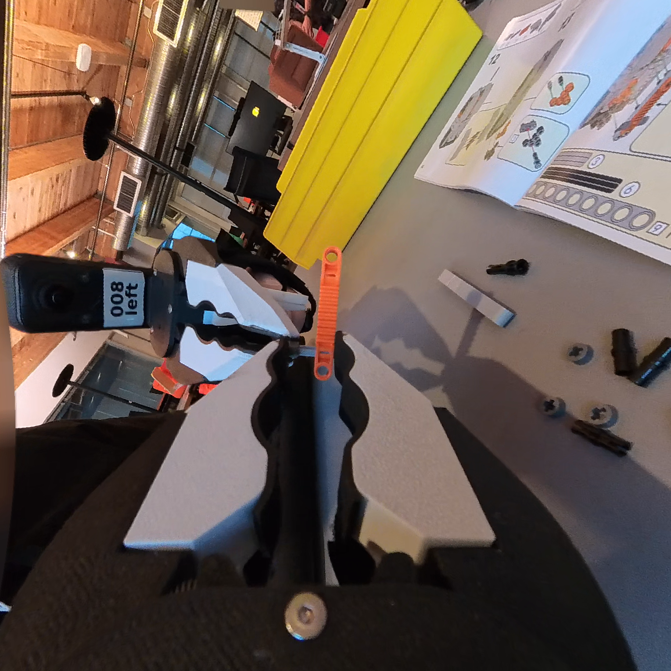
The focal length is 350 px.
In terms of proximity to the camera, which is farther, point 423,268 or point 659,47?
point 423,268

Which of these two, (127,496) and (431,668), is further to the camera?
(127,496)

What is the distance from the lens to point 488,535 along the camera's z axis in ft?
0.208

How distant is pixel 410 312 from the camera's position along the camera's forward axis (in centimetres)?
26.3

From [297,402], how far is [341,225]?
0.782 feet

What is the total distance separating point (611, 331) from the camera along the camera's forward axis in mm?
130

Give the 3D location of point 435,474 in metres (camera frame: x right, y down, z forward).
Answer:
(0.021, 0.030, 0.075)

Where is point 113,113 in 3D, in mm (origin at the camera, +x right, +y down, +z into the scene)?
(-1520, -1494, 2456)

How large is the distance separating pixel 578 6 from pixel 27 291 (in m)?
0.348

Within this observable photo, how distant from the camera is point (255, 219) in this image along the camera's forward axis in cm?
291.6

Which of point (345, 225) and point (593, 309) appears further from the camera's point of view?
point (345, 225)

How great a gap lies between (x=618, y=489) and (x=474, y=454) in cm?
6.5

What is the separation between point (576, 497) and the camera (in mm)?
118

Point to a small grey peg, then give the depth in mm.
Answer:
(303, 351), 152 mm

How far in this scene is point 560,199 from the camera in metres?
0.174

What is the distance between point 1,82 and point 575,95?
4.001 m

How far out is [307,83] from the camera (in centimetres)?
243.0

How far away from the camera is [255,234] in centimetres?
410.6
